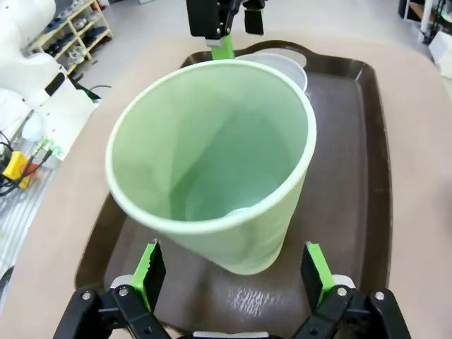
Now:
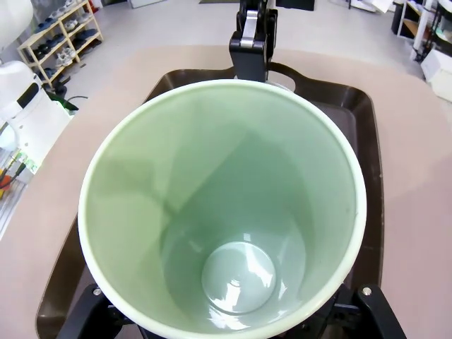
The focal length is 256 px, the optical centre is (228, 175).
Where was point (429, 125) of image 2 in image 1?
[430, 93]
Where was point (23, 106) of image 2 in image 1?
[50, 95]
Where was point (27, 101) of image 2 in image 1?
[54, 89]
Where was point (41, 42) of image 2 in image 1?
[51, 41]
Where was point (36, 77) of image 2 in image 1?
[61, 67]
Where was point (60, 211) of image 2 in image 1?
[96, 180]
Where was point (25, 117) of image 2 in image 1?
[51, 105]
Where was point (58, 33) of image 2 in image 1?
[68, 32]
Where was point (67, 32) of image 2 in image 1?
[77, 30]
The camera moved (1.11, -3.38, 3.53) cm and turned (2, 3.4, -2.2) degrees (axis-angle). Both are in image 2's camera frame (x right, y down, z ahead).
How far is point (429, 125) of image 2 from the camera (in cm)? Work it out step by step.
Match in image 1: (430, 93)
Lens distortion: too large to triangulate
Depth by eye ~ 28.3 cm
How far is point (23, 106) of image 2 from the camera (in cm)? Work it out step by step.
Match in image 1: (50, 95)
Lens distortion: too large to triangulate
Depth by eye ~ 37.3 cm
